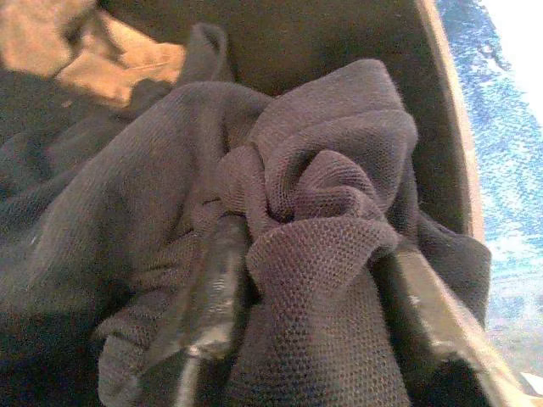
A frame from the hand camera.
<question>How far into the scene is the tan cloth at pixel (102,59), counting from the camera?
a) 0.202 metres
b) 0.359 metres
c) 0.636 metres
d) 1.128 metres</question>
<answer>a) 0.202 metres</answer>
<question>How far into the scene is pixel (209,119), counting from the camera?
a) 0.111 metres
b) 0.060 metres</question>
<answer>a) 0.111 metres</answer>
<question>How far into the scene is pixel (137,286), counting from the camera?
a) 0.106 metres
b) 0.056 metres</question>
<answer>a) 0.106 metres</answer>
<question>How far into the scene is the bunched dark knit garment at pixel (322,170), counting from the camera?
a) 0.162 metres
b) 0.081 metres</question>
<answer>b) 0.081 metres</answer>
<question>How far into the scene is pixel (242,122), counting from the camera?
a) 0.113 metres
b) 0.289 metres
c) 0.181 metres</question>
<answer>a) 0.113 metres</answer>
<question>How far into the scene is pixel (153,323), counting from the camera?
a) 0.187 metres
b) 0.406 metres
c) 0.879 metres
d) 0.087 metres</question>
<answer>d) 0.087 metres</answer>
